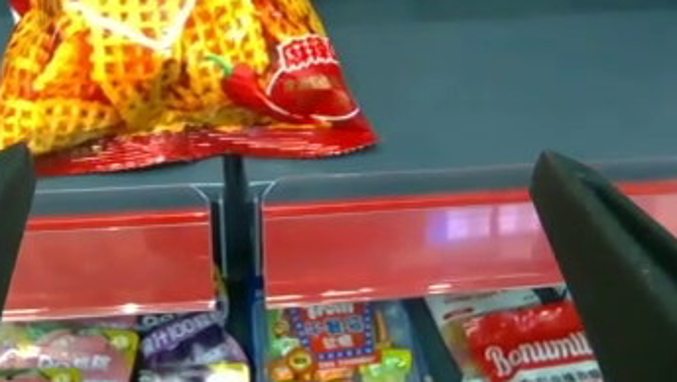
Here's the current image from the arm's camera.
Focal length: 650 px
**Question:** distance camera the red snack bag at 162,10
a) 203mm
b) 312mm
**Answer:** a

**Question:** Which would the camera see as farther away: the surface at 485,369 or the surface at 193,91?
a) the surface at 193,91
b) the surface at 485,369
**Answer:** b

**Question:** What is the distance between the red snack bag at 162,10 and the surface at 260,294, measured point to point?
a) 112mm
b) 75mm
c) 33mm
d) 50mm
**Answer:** a

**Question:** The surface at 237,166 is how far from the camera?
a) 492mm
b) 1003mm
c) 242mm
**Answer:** c

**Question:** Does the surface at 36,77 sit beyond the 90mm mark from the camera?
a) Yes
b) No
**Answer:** a

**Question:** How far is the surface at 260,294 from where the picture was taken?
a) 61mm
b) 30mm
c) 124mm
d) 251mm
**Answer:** d

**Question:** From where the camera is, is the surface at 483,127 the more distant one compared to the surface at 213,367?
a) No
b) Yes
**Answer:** a

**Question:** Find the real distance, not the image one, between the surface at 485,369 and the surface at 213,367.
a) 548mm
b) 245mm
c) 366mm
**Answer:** b

